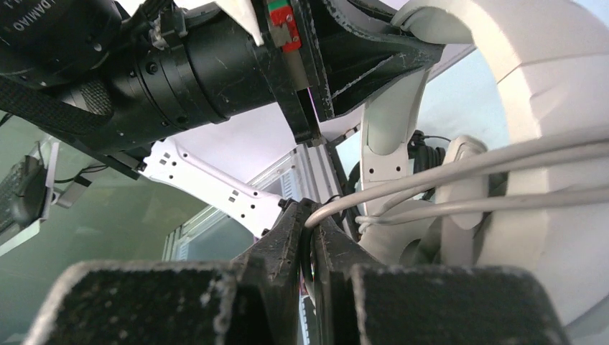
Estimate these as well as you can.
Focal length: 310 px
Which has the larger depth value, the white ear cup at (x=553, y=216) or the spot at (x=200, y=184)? the spot at (x=200, y=184)
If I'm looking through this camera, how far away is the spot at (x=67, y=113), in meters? 0.149 meters
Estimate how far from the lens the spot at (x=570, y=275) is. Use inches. 3.3 inches
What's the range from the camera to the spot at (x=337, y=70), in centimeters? 16.9 centimeters
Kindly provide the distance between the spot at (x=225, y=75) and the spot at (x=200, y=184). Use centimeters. 30.4 centimeters
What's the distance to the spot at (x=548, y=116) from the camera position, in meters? 0.076 meters
